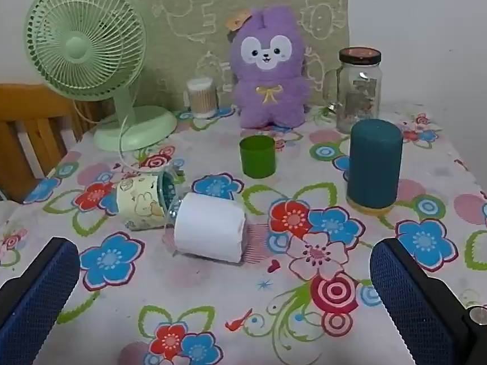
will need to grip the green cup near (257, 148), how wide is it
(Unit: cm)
Roughly 4.8 centimeters.
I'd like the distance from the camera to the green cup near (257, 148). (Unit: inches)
The green cup near (257, 148) sits about 20.2 inches away.
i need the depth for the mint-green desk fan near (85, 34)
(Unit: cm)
The depth is 48.1 centimeters.
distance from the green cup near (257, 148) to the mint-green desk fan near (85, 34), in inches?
About 12.4 inches apart.
